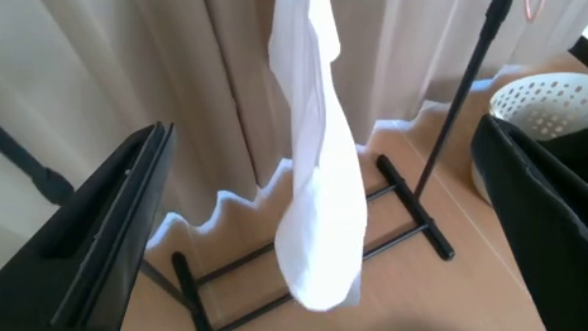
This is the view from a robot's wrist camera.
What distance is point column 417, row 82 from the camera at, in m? The camera is 1.348m from point column 417, row 82.
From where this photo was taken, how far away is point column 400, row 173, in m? Approximately 1.454m.
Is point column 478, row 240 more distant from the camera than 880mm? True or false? true
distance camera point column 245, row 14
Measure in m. It's 0.810m away.
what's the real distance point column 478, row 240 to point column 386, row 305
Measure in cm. Close to 37.0cm.
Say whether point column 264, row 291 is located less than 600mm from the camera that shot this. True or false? false
